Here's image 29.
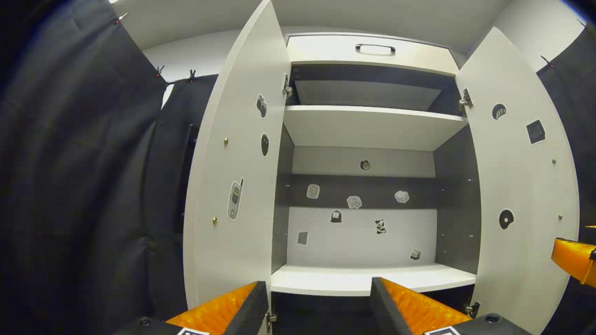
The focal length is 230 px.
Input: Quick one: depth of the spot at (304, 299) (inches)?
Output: 22
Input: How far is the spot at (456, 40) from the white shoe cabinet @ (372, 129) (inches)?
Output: 78
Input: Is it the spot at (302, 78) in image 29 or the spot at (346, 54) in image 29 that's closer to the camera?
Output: spot at (346, 54) in image 29
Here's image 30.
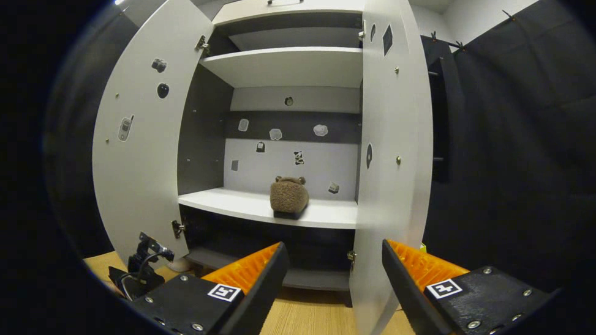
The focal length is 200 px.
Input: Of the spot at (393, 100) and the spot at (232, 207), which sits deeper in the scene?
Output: spot at (232, 207)
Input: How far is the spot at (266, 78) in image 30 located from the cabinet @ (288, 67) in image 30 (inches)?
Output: 5
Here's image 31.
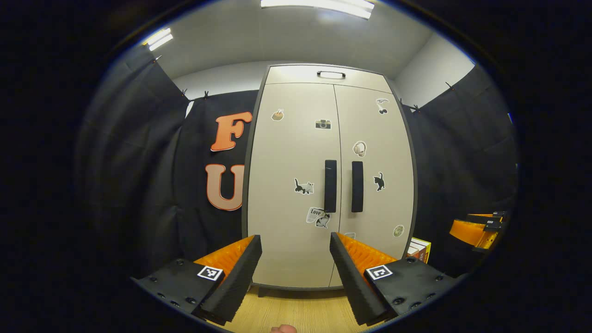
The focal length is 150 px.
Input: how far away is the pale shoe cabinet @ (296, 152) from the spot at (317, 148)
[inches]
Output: 2
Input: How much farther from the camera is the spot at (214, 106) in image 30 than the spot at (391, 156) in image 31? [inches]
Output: 10
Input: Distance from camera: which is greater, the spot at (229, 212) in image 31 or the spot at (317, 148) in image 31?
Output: spot at (229, 212) in image 31
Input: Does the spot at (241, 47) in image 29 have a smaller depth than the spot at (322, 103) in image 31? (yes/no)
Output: Yes.
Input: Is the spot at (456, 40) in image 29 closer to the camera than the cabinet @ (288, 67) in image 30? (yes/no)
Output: No.
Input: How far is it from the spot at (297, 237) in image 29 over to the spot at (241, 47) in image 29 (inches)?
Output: 24
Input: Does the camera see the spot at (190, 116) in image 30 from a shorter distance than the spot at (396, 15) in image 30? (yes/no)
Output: No.
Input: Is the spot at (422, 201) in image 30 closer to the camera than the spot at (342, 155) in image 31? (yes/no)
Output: Yes.
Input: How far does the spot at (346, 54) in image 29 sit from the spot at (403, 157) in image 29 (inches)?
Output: 17
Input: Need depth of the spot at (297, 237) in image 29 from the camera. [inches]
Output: 26
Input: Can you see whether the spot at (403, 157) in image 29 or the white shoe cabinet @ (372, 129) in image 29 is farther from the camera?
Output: spot at (403, 157) in image 29
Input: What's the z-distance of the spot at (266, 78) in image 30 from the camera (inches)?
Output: 24
